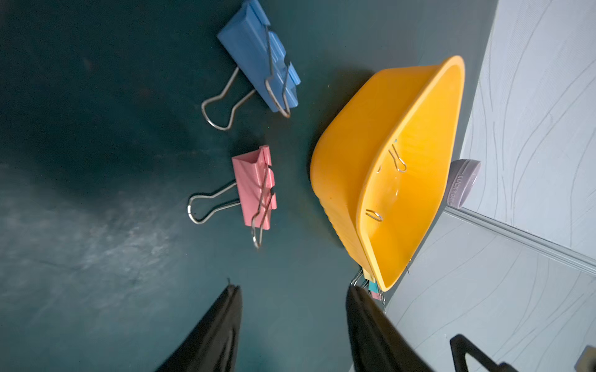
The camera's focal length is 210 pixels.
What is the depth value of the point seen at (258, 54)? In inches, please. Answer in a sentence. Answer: Along the camera's viewing axis, the point seen at (258, 54) is 4.3 inches out.
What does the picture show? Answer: A blue binder clip and a pink binder clip lie on a dark surface near a yellow container, with black gripper fingers at the bottom edge.
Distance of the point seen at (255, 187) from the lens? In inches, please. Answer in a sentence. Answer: The depth of the point seen at (255, 187) is 5.4 inches.
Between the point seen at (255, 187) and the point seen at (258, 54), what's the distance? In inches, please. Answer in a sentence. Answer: In the real scene, the point seen at (255, 187) and the point seen at (258, 54) are separated by 2.8 inches, point to point.
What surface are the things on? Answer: A dark green surface
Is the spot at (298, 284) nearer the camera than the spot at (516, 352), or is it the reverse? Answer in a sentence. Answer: Looking at the spot at (298, 284) and the spot at (516, 352), what sits nearer the lens is the spot at (298, 284).
